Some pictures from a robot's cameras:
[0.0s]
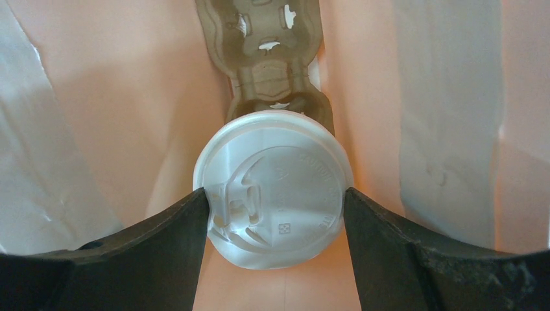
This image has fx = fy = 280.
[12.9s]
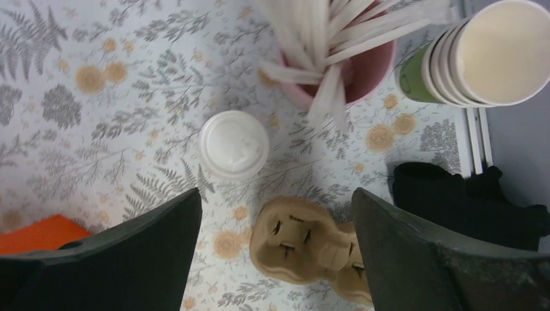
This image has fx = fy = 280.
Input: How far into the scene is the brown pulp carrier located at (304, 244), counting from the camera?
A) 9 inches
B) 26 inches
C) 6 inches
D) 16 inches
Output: D
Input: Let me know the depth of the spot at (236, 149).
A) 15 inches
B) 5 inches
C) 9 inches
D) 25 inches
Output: A
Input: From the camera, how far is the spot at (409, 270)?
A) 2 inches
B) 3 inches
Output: B
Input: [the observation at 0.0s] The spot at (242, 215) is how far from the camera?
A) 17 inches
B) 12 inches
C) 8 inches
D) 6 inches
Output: D
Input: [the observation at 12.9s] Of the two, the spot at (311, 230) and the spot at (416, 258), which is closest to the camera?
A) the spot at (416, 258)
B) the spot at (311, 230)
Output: A
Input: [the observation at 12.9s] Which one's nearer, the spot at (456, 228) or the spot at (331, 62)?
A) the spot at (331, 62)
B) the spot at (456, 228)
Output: A
